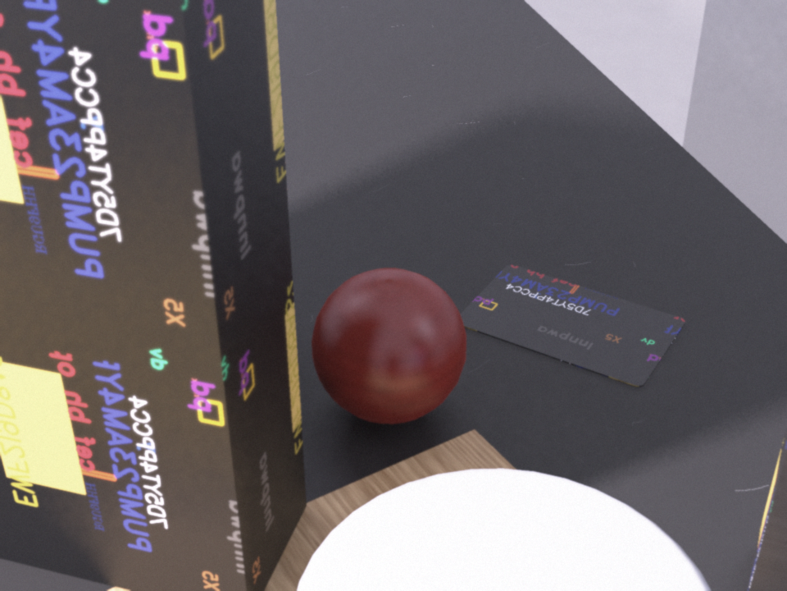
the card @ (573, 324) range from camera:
49 cm
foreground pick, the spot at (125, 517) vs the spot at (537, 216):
the spot at (125, 517)
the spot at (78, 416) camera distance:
33 cm
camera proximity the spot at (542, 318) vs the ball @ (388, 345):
the ball @ (388, 345)
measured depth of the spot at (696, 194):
58 cm
